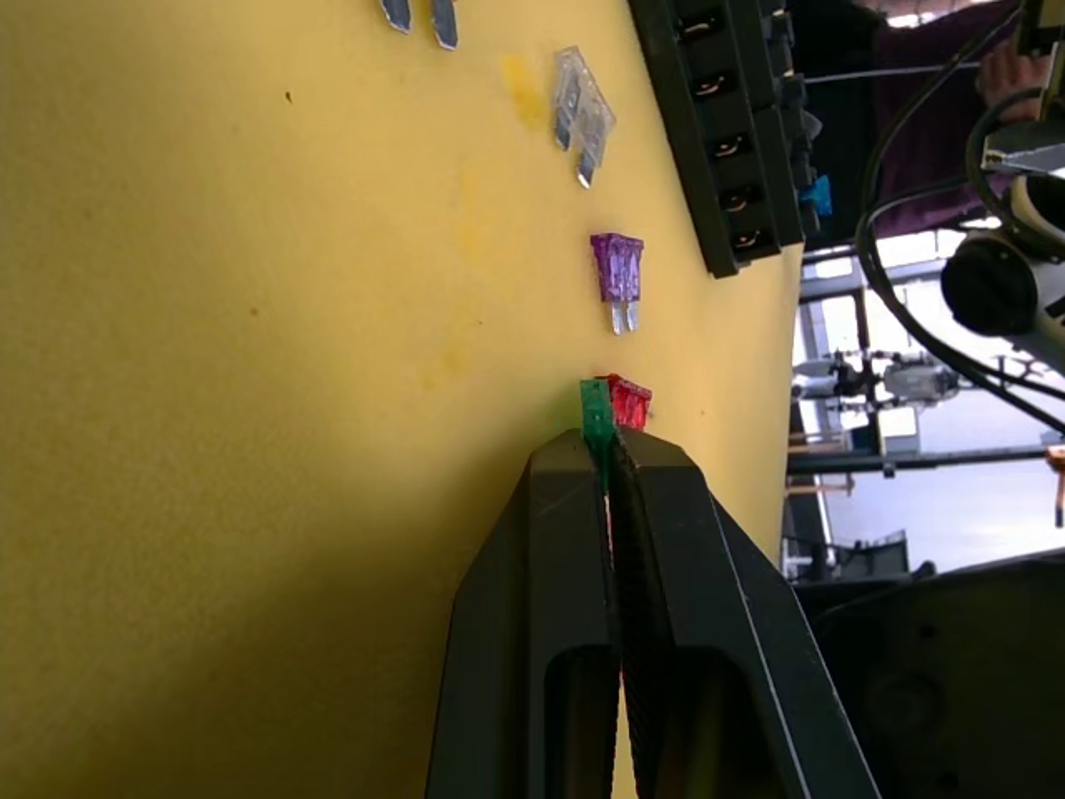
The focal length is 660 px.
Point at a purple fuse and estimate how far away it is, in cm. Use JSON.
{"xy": [619, 253], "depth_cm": 12.6}
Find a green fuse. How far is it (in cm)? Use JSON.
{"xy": [596, 408], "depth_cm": 10.3}
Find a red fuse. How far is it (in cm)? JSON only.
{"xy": [629, 400], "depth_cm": 12.2}
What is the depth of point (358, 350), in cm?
6.8
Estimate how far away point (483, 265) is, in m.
0.089
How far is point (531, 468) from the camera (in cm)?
8.3
